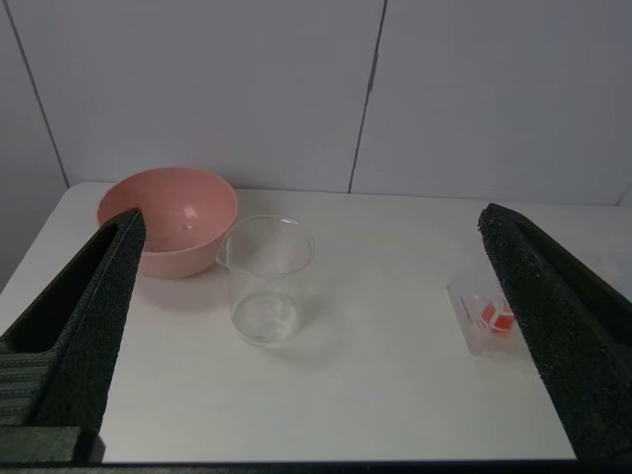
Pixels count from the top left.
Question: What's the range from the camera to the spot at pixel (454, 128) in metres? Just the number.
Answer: 0.556

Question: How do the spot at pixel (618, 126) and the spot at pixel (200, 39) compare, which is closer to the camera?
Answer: spot at pixel (200, 39)

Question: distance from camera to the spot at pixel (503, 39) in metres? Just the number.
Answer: 0.483

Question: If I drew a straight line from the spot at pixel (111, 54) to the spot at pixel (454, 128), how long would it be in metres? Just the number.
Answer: 0.423

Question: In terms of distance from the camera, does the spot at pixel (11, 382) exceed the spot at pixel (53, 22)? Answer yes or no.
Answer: no

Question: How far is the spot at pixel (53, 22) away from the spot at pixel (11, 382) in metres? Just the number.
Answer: 0.501

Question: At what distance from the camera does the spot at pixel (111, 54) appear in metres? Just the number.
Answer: 0.458

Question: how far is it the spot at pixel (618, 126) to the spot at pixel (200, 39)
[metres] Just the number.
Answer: 0.532

